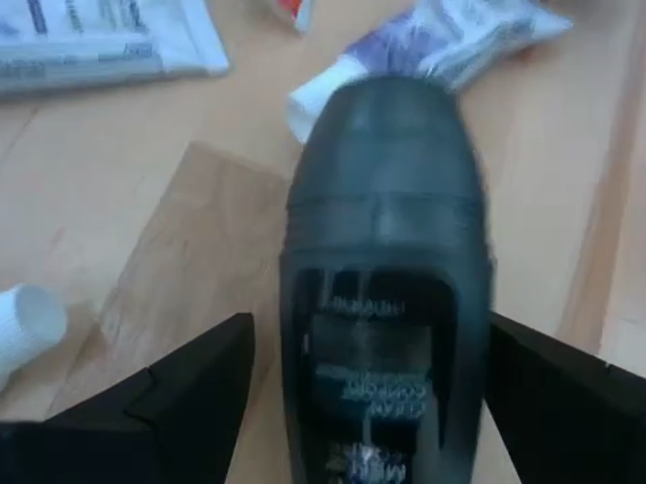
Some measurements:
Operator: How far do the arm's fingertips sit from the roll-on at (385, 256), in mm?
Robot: It's 36 millimetres.
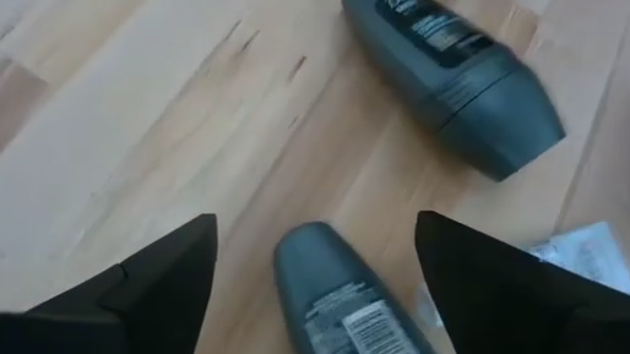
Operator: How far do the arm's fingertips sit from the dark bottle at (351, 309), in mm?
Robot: It's 42 millimetres.
